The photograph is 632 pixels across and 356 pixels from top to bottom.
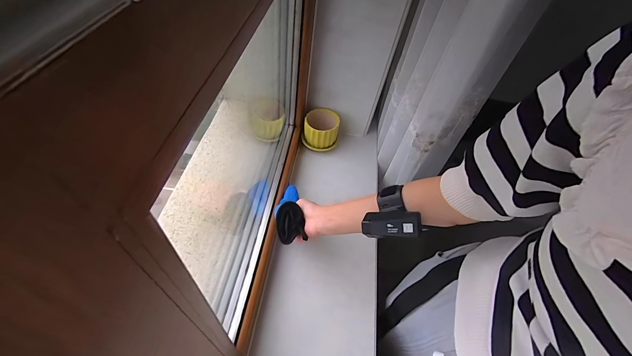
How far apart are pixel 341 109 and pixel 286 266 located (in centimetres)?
41.8

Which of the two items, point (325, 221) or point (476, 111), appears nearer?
point (325, 221)

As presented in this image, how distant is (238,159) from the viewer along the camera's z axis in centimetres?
72.9

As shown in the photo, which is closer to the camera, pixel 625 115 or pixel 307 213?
pixel 625 115

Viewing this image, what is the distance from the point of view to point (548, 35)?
44.4cm

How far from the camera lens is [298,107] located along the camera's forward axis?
2.257 feet

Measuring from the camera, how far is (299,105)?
68.6 centimetres

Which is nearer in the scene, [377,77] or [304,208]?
[304,208]

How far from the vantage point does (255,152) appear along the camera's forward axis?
2.405 feet

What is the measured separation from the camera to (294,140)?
69.6cm

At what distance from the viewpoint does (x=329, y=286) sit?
1.751 feet

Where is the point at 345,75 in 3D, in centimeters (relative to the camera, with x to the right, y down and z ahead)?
(7.0, -24.6, 69.4)

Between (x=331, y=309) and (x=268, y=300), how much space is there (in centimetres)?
11.4

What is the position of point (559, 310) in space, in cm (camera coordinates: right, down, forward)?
(18.4, 10.0, 21.8)

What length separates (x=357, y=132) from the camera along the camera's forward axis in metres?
0.793

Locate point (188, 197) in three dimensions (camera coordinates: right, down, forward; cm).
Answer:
(-28.9, 4.5, 65.6)

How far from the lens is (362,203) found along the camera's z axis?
434 millimetres

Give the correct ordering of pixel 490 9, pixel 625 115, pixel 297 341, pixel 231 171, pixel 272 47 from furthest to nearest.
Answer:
pixel 231 171 > pixel 272 47 > pixel 297 341 > pixel 490 9 > pixel 625 115

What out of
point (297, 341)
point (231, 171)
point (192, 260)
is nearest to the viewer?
point (297, 341)

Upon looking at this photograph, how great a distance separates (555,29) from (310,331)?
614 millimetres

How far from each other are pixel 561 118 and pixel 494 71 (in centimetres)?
35.9

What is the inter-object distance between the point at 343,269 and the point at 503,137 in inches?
14.82

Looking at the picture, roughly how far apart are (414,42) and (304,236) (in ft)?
1.384
